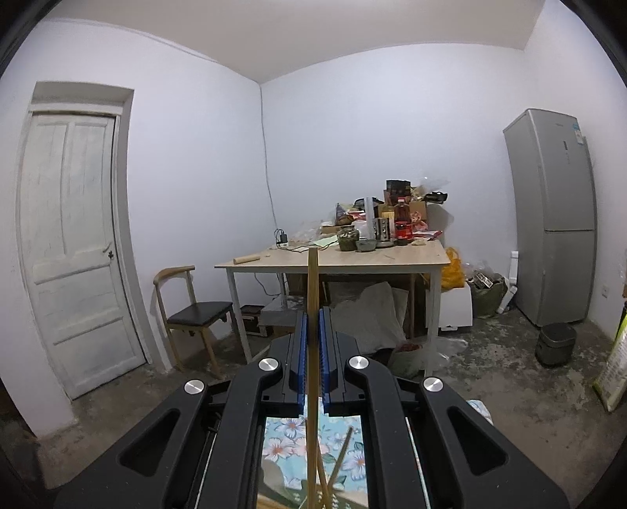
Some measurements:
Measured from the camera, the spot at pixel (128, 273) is 4.3 feet away.
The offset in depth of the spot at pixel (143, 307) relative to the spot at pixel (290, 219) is -4.1 feet.
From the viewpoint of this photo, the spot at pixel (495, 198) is 5.3 feet away.
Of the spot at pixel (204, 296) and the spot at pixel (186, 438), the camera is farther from the spot at pixel (204, 296).
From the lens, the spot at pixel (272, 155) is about 8.3 feet away.
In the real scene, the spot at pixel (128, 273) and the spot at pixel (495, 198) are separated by 9.8 feet, point to point.
